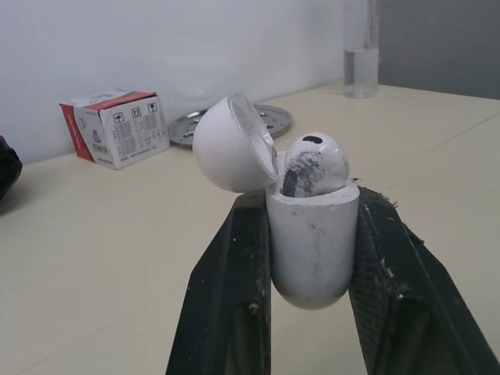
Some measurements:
[request] Verify: width of the earbud > 0.04 meters? Write 1 for yes and 0 for no.
[reply] 0
[request] Depth reading at the earbud?
[reply] I'd estimate 0.074 meters.
